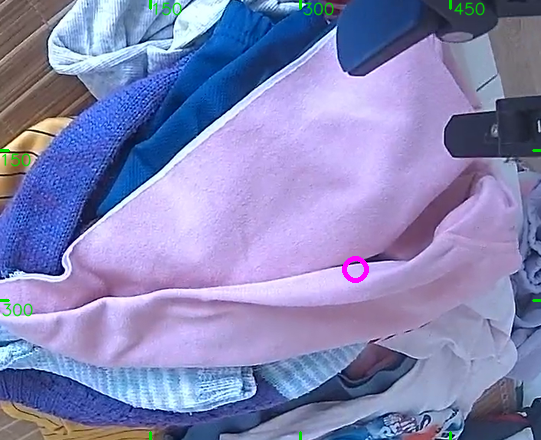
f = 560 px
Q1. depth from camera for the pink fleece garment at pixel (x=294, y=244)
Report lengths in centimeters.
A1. Roughly 33.2 cm.

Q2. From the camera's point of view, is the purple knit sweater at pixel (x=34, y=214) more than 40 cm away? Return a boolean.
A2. false

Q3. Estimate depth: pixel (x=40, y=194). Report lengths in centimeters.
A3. Somewhere near 29.8 cm.

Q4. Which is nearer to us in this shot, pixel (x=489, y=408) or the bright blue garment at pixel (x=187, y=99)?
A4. That would be the bright blue garment at pixel (x=187, y=99).

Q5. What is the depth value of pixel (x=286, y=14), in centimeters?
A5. Approximately 31.5 cm.

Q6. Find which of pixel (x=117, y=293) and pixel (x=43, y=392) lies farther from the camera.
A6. It's pixel (x=43, y=392).

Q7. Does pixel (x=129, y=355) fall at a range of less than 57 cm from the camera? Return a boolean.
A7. true

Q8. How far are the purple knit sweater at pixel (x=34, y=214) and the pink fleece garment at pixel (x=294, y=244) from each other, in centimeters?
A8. Straight line: 14.9 cm.

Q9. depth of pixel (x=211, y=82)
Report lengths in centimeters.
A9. Depth: 29.5 cm.

